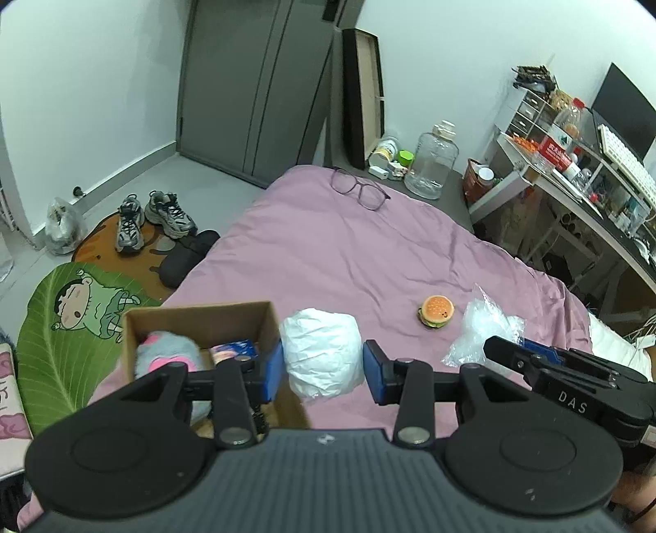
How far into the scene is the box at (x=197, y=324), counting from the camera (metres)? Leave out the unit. 0.298
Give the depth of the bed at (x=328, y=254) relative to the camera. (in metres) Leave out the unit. 0.516
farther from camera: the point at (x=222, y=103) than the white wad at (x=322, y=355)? Yes.
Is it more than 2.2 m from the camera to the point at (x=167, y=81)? No.
